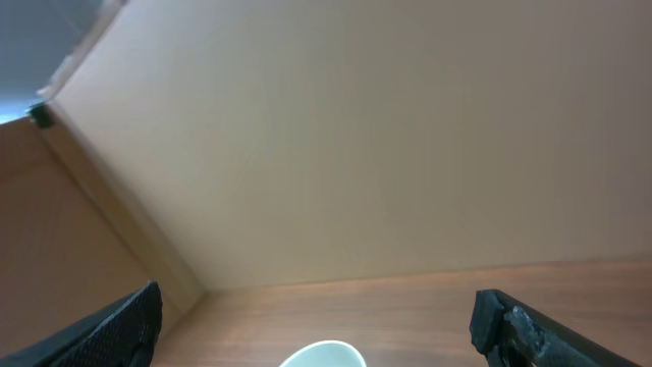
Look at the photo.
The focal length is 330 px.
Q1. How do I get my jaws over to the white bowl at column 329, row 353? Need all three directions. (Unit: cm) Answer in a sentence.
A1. Along the gripper's own axes, the white bowl at column 329, row 353 is offset from the fingertips by 0.8 cm right, 35.9 cm down and 26.6 cm forward.

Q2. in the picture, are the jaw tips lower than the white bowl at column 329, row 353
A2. No.

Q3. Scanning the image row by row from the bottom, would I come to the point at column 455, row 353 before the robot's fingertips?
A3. Yes.

